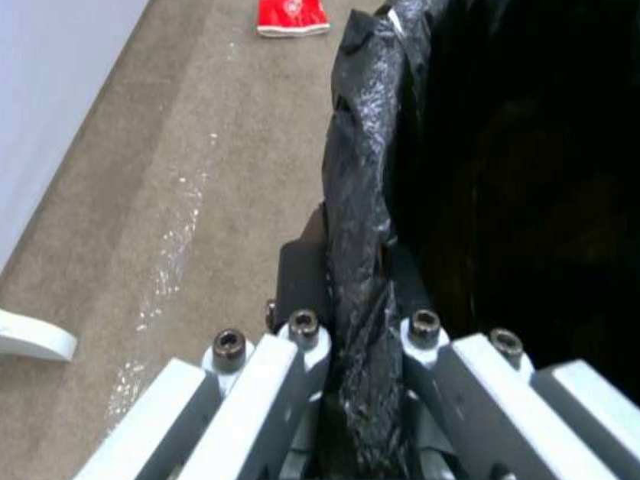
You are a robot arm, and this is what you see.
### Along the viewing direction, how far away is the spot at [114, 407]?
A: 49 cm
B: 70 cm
A

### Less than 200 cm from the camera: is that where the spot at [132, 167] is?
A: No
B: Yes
B

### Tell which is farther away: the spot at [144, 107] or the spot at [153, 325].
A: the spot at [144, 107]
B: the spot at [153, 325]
A

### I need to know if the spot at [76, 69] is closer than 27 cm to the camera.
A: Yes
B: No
B

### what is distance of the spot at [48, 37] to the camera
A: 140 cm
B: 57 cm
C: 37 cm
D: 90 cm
B

